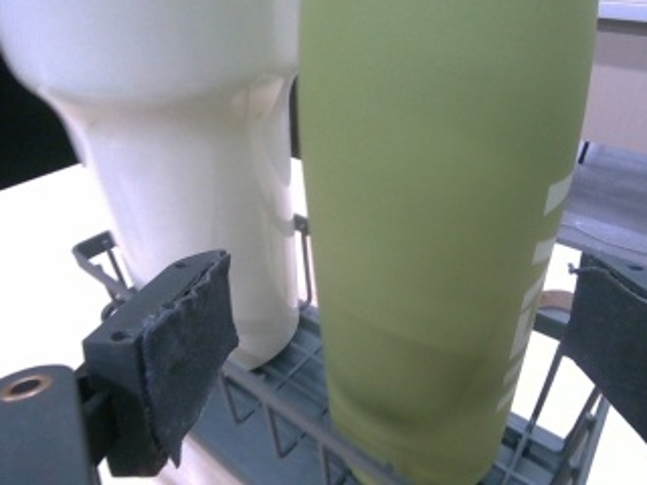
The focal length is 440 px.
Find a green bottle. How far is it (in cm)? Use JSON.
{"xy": [443, 83], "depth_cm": 8.6}
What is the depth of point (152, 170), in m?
0.155
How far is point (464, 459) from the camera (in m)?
0.150
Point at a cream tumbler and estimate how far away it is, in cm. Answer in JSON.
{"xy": [162, 75], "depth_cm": 13.4}
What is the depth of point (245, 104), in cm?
15.4
